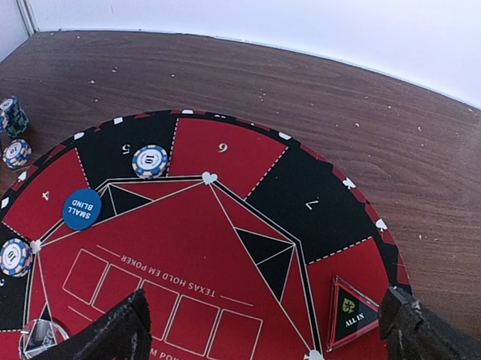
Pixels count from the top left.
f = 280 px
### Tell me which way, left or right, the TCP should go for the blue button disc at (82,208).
left

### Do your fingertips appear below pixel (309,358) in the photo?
no

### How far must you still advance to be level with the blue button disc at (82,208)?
138 millimeters

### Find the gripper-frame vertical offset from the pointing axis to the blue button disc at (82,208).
down by 52 millimeters

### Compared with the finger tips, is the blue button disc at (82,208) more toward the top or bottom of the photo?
top

